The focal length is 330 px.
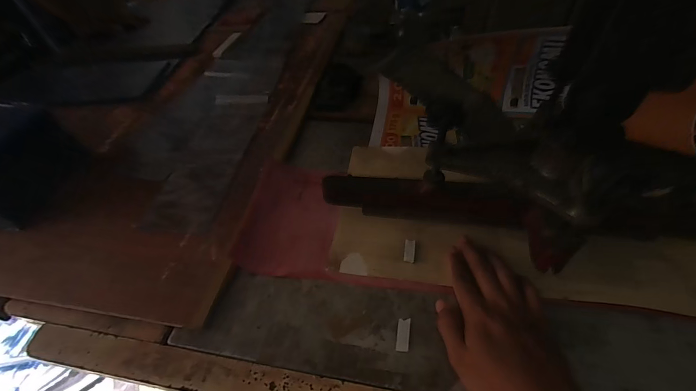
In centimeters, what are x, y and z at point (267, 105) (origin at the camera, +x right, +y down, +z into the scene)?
(-14.8, -16.5, 60.0)

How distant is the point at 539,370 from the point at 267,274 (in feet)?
0.918

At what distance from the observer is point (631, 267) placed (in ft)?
1.180

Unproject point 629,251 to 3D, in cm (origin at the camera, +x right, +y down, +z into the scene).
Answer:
(31.6, 6.3, 37.0)

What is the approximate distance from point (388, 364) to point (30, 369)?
1.548 meters

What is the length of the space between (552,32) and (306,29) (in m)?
0.596

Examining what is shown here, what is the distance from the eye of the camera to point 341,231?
41.7cm

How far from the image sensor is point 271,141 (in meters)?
0.536

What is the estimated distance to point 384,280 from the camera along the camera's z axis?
369mm

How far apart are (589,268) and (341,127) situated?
0.401m

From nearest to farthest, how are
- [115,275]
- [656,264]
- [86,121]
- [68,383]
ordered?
[656,264] → [115,275] → [86,121] → [68,383]

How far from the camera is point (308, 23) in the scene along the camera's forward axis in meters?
0.870

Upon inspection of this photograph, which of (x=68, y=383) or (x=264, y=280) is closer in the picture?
(x=264, y=280)

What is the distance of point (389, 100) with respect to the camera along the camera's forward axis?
0.594 metres

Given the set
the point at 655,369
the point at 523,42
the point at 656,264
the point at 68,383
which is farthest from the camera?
the point at 68,383

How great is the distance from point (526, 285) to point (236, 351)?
0.300m

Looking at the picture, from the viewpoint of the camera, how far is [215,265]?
1.253 feet

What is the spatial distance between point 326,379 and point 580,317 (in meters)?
0.260

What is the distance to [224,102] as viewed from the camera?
0.611m

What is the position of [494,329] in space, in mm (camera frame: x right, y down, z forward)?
(128, 118, 287)

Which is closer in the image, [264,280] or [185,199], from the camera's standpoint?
[264,280]

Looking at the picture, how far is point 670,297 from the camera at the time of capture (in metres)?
0.336

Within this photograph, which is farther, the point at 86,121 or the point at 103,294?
the point at 86,121
